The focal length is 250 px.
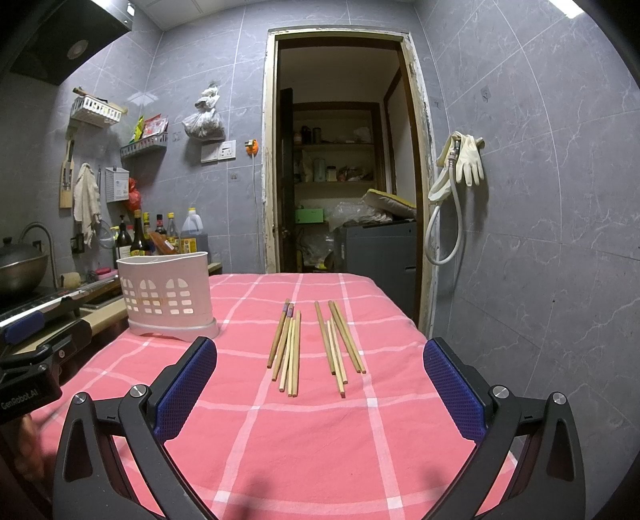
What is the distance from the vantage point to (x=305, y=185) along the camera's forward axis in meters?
2.232

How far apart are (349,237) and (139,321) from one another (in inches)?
46.34

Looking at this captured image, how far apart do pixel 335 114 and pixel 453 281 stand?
77.46 inches

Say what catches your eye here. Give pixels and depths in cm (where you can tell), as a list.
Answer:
- open doorway [344,188]: 224.4 cm
- grey tiled wall [540,240]

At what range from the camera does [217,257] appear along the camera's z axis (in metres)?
1.036

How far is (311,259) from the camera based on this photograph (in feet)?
7.491

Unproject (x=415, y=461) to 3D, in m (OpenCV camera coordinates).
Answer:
(0.070, 0.139, 0.124)

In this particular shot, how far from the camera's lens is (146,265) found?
300 mm

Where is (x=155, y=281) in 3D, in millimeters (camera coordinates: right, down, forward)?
(-241, 20, 307)

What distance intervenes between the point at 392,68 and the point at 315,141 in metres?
1.026

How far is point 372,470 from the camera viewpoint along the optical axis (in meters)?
0.124

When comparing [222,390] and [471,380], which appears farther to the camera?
[222,390]

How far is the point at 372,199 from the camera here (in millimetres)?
1421

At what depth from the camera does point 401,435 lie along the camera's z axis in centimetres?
15.2

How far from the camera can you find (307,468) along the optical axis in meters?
0.129

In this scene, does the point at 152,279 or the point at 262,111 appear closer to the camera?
the point at 152,279

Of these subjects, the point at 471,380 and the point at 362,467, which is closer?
the point at 471,380

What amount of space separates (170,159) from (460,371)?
129.5 cm
